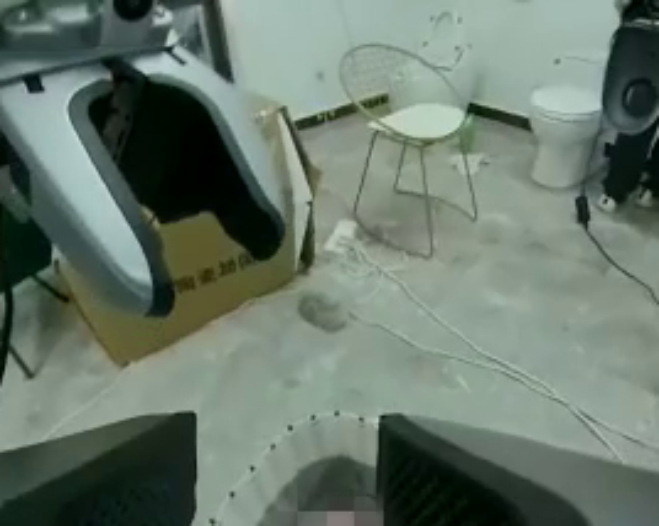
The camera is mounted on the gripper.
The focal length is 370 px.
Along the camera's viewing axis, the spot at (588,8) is 1.70 m out.
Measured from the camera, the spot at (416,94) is 2.34 m away.
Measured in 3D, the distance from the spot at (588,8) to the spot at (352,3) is 1.64 m.
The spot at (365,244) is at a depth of 1.60 m.
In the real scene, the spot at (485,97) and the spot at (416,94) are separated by 0.69 m, point to point.
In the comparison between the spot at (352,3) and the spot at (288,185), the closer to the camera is the spot at (288,185).
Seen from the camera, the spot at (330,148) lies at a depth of 2.41 m.
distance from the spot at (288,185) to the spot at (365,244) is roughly 0.55 m
